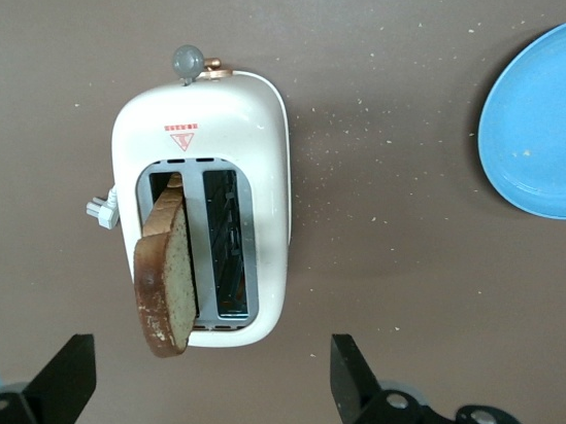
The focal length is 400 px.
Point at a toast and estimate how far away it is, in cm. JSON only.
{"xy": [169, 281], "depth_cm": 26.3}
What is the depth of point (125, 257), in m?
0.51
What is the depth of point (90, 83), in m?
0.44
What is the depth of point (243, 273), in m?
0.33
